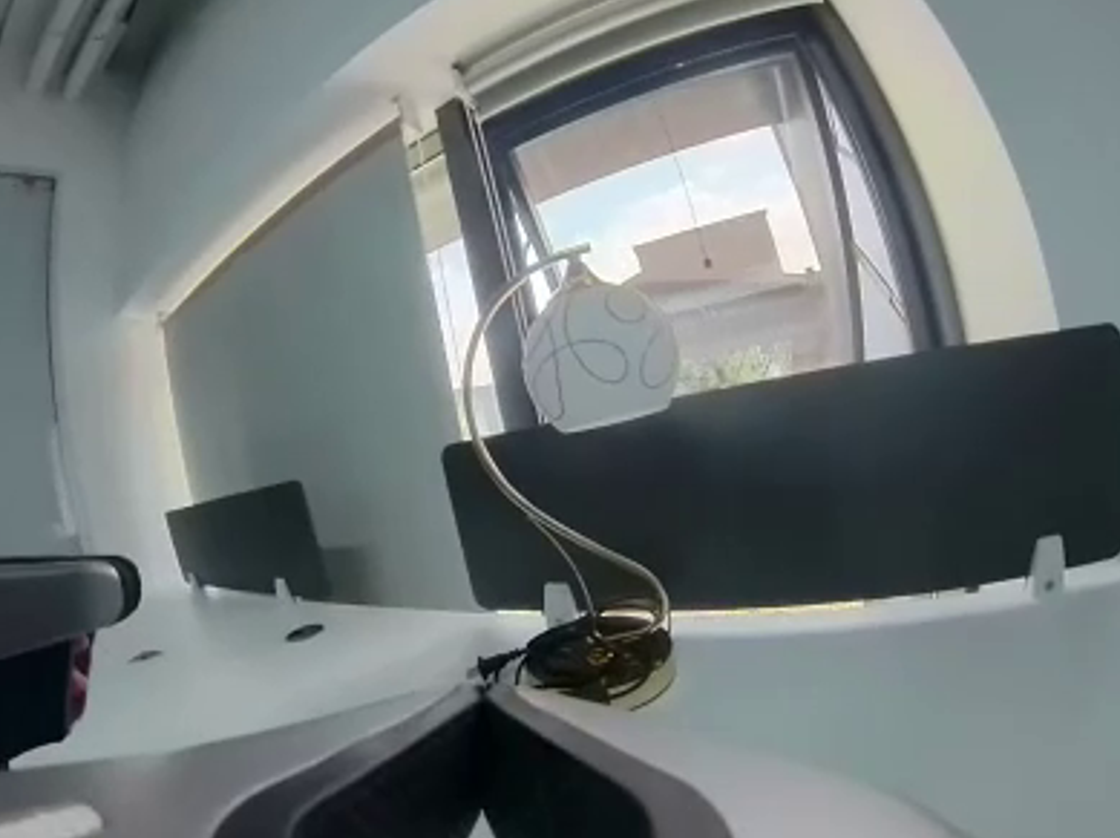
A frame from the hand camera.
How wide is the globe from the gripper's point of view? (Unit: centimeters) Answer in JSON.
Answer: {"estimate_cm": 11.7}
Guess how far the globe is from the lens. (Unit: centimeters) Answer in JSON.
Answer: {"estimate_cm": 30.4}
